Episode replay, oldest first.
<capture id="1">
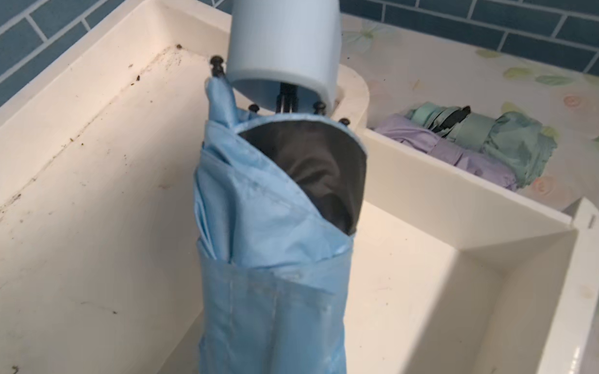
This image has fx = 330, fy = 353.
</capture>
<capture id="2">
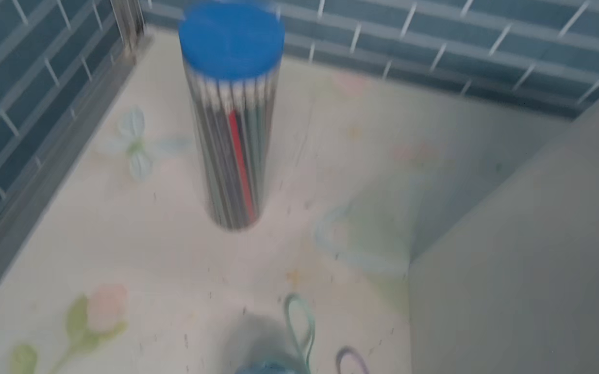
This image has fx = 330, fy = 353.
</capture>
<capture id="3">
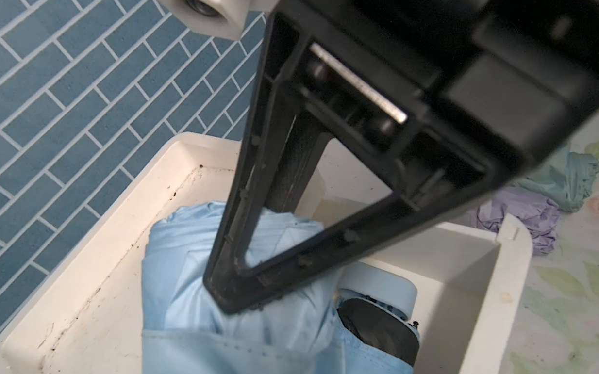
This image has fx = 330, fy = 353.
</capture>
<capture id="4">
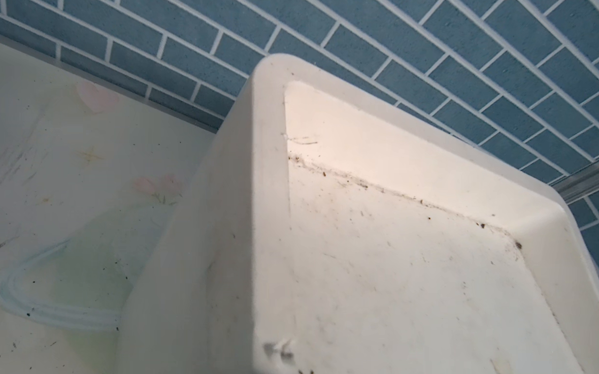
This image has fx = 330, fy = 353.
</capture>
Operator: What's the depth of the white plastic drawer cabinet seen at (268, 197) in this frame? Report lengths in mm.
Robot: Roughly 106 mm from the viewpoint.
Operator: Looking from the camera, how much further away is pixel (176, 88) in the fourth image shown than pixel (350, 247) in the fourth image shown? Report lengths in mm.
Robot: Something like 306 mm.
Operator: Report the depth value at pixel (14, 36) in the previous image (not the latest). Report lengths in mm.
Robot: The camera is 439 mm from pixel (14, 36) in the previous image (not the latest).
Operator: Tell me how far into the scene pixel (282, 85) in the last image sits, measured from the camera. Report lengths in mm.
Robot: I'd estimate 135 mm.
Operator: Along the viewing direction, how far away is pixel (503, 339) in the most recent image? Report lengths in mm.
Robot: Looks like 194 mm.
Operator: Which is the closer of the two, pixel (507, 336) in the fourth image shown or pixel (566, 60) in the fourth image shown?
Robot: That would be pixel (507, 336) in the fourth image shown.
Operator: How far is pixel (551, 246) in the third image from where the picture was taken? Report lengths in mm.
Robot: Its depth is about 381 mm.
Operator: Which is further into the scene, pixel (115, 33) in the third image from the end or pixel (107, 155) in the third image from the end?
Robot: Pixel (115, 33) in the third image from the end is the farther one.
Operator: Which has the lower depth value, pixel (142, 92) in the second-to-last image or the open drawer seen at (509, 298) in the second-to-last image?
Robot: The nearer one is the open drawer seen at (509, 298) in the second-to-last image.
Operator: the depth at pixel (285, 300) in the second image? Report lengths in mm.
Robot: It's 330 mm away.
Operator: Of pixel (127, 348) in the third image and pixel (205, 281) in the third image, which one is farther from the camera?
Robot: Pixel (127, 348) in the third image is more distant.
